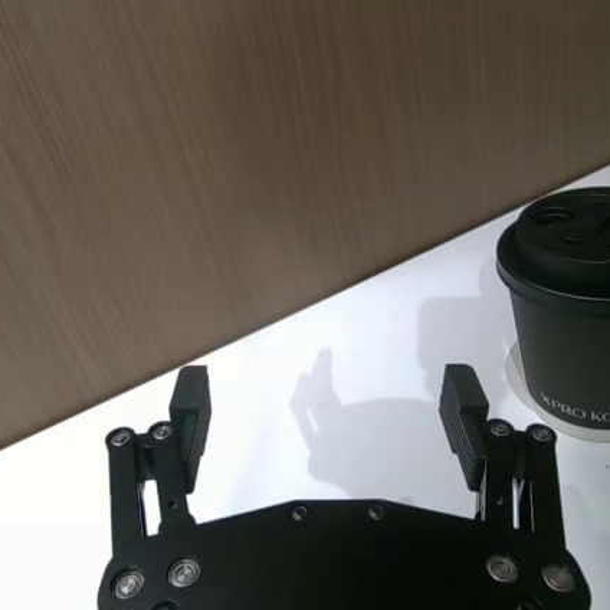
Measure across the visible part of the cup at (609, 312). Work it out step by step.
True size ≈ 11.6 cm
Edge pixels: (609, 187), (609, 432)
Size in pixels = 432 - 187 = 245 px
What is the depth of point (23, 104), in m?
0.30
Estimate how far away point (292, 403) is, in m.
0.34
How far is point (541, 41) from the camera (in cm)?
44.4
